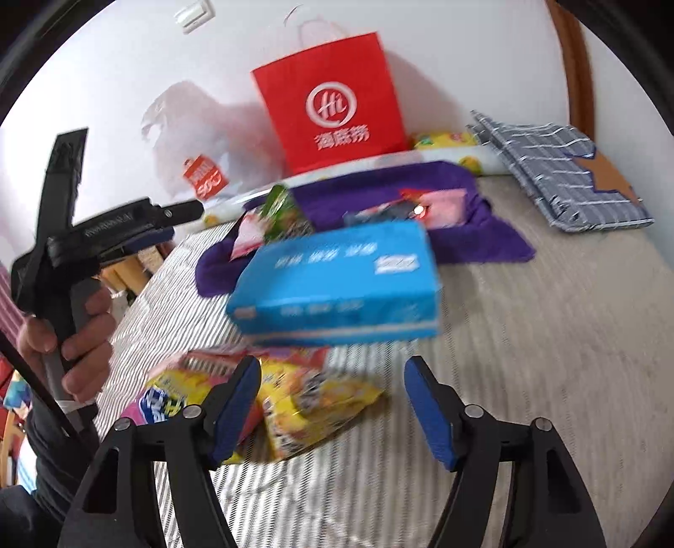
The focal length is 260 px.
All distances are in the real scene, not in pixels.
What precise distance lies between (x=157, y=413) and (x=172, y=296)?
28.5 centimetres

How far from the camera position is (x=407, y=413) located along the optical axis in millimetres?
148

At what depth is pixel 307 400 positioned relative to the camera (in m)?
0.128

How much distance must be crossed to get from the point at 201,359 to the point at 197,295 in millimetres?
195

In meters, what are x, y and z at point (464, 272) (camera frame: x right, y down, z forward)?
(0.123, -0.019, 0.220)

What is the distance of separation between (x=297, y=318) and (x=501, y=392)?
0.150 meters

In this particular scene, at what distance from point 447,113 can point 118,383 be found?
0.746 m

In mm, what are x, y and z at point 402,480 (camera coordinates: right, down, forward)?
(41, 109, 118)

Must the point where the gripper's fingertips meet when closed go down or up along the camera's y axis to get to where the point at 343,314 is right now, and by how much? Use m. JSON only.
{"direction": "up", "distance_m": 0.022}

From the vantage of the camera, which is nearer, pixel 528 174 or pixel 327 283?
pixel 327 283

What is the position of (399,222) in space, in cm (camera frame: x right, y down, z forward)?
(5.5, -5.7, 20.1)

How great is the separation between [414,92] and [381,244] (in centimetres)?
44.8

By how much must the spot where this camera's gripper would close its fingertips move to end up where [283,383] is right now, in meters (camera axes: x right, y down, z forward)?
(-0.029, 0.014, 0.008)

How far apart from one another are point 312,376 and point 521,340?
153mm

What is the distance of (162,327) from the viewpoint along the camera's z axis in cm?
30.0

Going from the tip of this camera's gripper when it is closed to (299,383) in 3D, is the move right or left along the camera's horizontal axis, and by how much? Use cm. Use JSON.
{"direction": "left", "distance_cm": 1.9}

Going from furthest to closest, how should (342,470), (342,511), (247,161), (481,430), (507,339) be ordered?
(247,161)
(507,339)
(342,470)
(342,511)
(481,430)

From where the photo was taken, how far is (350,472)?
0.130 metres

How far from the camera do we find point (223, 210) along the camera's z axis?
1.510 feet

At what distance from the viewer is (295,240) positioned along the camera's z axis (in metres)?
0.221

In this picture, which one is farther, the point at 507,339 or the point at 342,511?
the point at 507,339

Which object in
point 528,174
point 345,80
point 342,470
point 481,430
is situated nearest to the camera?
point 481,430

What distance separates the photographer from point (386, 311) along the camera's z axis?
163 millimetres

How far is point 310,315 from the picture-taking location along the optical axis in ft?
0.576

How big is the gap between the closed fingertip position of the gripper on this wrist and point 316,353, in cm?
7.3

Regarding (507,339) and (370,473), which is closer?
(370,473)

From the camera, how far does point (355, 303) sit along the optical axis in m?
0.162
